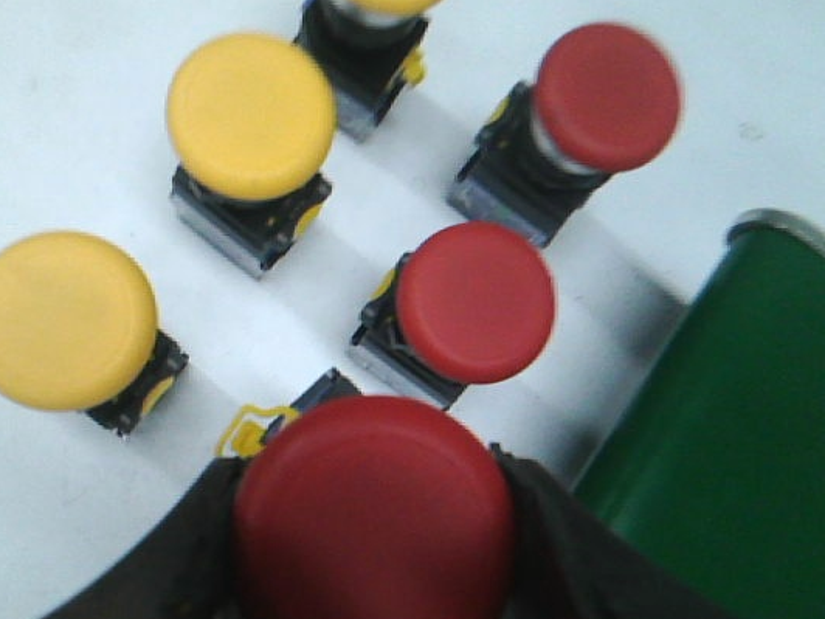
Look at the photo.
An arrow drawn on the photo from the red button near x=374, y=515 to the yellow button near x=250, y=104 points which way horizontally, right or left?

left

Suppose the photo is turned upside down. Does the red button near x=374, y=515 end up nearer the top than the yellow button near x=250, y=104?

yes

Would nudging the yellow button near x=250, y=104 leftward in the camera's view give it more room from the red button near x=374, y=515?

yes

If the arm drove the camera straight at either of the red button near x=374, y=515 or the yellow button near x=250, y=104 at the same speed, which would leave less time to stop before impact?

the red button

